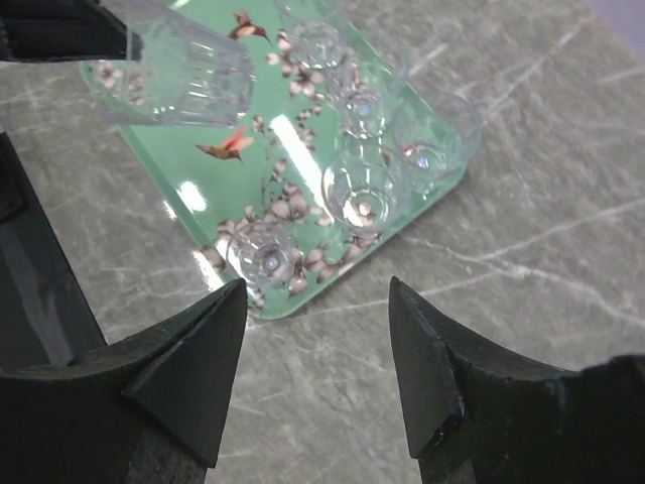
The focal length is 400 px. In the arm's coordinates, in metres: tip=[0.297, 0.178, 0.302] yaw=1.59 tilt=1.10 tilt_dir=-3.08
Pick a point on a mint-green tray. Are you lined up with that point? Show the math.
Mint-green tray: pixel (216, 196)
Going straight down, the gripper lands at: (351, 316)
Gap right in the picture: about -0.157 m
Gap up in the picture: about 0.141 m
Picture right, in the arm's axes = (cos(yaw), sin(yaw)) = (cos(1.59), sin(1.59)) = (-0.019, 1.000)
Picture up, in the arm's axes = (-sin(yaw), cos(yaw)) = (-1.000, -0.019)
Move = gap right * picture right + gap up * picture up = -0.157 * (-0.019, 1.000) + 0.141 * (-1.000, -0.019) = (-0.138, -0.160) m
Goal = tip + move = (0.297, 0.178) + (-0.138, -0.160) = (0.159, 0.018) m
Length of the move = sqrt((-0.138)^2 + (-0.160)^2) = 0.211 m
Lined up (within 0.02 m)? 0.211 >= 0.02, so no
